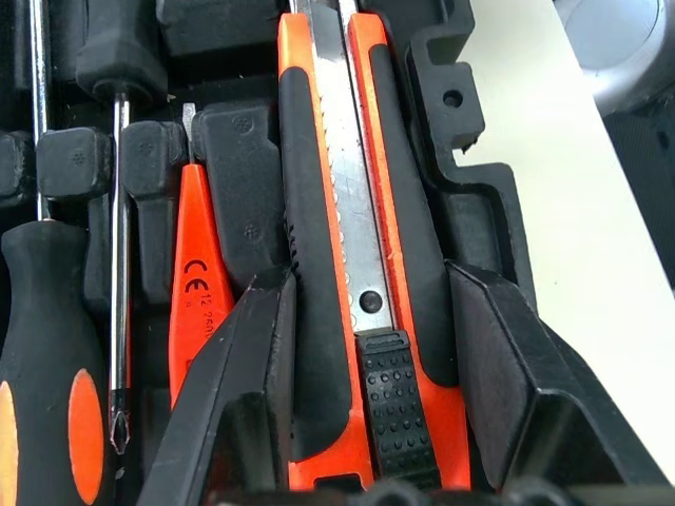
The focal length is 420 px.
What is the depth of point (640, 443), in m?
0.06
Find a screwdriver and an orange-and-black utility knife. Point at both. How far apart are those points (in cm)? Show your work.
Screwdriver: pixel (53, 448), depth ≈ 9.4 cm
Orange-and-black utility knife: pixel (378, 405), depth ≈ 9.2 cm
Offset in the image plane ≈ 7.5 cm
Depth offset = 9.4 - 9.2 = 0.2 cm
Distance = sqrt(offset in the image plane^2 + depth offset^2) = sqrt(7.5^2 + 0.2^2) = 7.5 cm
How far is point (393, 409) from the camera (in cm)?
9.2
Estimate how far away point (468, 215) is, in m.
0.10
